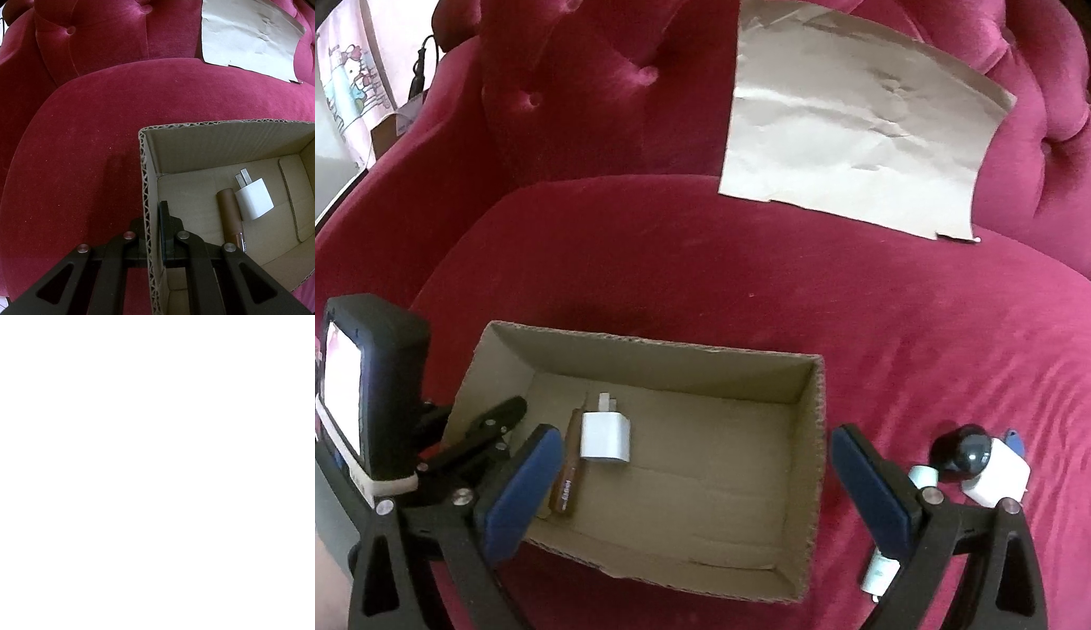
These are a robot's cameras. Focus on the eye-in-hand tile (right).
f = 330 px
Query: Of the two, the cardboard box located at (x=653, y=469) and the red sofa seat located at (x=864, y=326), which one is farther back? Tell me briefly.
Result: The red sofa seat, by depth.
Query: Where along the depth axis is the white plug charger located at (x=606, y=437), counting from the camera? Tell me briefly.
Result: 18.1 cm.
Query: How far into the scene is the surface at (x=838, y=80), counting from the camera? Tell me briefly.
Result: Maybe 24.7 cm.
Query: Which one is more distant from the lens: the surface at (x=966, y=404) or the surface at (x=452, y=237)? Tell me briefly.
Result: The surface at (x=452, y=237) is further away.
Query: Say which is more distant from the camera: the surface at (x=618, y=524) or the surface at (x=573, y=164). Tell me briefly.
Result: Looks like the surface at (x=573, y=164).
